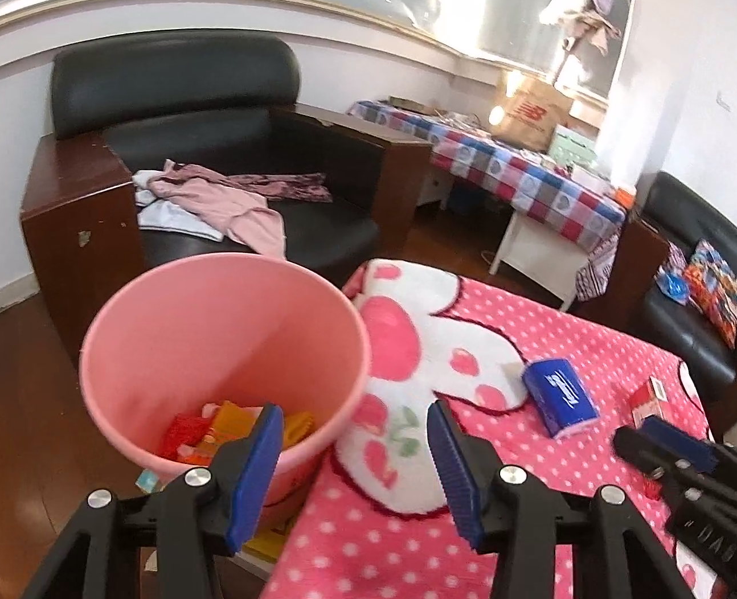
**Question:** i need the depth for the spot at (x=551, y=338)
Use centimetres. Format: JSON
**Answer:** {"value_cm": 36.8}

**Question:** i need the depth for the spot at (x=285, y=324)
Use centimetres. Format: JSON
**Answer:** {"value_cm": 35.1}

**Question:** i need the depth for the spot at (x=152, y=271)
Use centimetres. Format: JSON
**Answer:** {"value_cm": 27.5}

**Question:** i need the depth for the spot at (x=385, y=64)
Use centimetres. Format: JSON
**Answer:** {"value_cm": 149.9}

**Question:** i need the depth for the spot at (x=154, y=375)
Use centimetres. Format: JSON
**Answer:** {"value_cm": 29.8}

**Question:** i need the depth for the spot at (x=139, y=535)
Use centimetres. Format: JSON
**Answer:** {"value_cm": 5.5}

